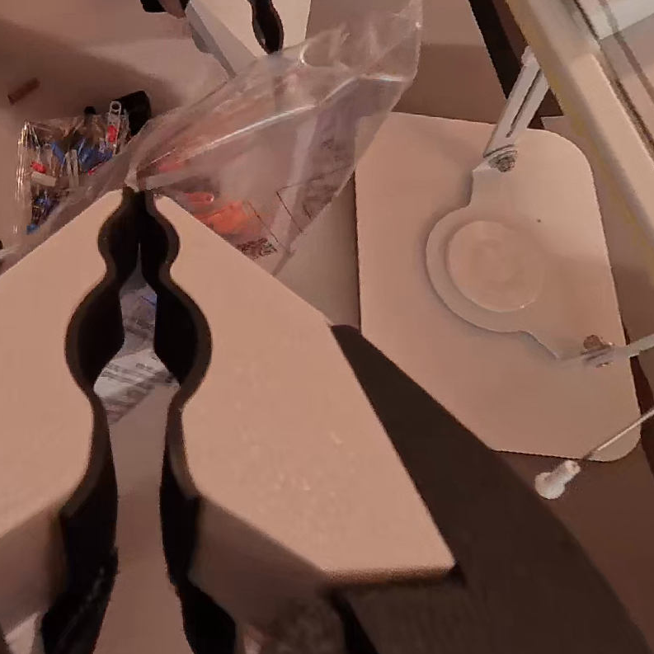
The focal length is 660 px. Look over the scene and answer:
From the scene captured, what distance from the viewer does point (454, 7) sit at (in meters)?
0.539

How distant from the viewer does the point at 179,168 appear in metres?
0.146

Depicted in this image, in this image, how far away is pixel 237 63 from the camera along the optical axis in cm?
28.2

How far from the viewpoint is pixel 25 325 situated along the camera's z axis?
3.38 inches

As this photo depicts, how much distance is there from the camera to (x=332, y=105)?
6.39 inches

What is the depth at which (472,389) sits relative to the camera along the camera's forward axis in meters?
0.441

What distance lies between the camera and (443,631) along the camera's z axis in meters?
0.067

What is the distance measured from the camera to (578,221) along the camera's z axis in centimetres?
50.4

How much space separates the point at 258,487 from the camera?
0.074 meters
